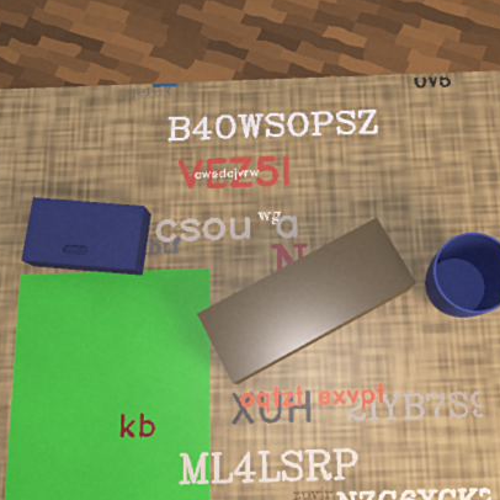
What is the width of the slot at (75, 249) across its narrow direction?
0.3 inches.

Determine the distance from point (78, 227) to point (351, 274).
7.8 inches.

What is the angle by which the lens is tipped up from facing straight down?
16°.

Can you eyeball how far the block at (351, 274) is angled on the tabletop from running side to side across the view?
27°.

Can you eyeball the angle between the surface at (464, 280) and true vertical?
90°.

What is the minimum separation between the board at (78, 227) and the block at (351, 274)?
2.3 inches.

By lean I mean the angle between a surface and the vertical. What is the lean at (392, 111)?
90°.

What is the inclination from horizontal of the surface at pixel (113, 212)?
0°.

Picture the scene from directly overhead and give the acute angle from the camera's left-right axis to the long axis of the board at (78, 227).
6°.

